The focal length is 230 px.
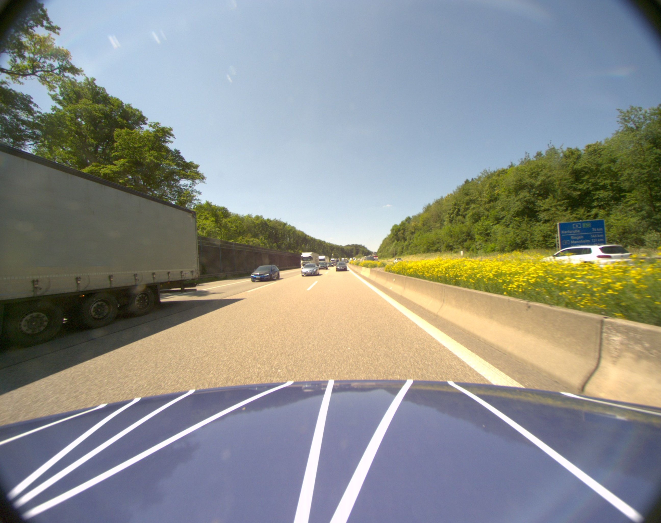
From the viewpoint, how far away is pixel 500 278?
482 cm

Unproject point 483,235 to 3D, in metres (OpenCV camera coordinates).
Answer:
(28.74, -5.43, 44.10)

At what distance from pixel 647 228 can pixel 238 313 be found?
42.6 m

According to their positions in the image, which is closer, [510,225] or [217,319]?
[217,319]

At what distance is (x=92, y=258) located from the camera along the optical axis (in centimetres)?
599

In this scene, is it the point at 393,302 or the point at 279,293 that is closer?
the point at 393,302

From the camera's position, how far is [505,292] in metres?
4.32

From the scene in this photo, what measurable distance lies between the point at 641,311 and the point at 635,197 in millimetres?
43312

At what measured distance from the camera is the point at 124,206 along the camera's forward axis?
23.0 ft

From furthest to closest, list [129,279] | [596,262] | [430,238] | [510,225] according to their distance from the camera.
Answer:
[430,238] > [510,225] > [596,262] > [129,279]

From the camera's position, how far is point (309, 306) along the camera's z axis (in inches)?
345

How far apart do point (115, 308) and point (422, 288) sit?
9.11 meters

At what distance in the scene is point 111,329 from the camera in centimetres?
651

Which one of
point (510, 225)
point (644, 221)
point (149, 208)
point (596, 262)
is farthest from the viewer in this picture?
point (510, 225)

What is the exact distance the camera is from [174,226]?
29.8 feet

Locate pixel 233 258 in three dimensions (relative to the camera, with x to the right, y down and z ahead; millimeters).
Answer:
(-13965, -768, 32934)

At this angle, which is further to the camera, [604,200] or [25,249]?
[604,200]

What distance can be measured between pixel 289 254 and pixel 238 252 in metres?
33.3

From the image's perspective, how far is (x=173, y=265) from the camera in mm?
8853

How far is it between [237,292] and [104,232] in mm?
8361

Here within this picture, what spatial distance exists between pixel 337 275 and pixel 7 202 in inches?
922

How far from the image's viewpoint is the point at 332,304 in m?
9.00

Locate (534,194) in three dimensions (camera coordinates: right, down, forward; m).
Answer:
(31.62, -10.87, 36.25)
